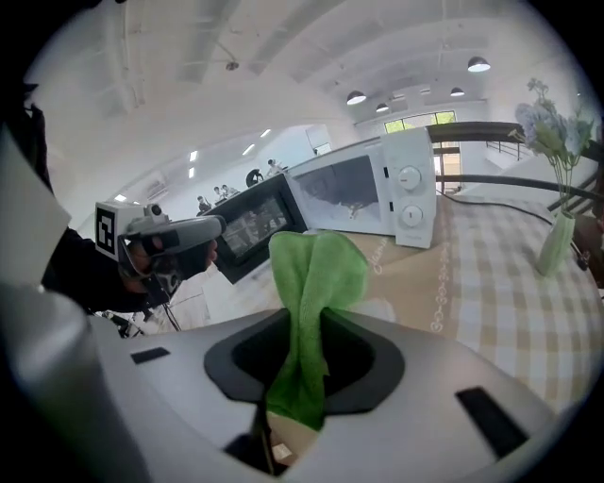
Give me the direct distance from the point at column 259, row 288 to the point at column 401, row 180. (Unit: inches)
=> 17
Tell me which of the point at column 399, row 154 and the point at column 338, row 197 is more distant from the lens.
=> point at column 338, row 197
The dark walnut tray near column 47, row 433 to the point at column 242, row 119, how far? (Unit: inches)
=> Not visible.
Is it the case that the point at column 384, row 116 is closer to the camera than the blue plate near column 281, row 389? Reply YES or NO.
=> No blue plate visible.
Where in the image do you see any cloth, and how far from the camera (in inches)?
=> column 316, row 282, 4 inches
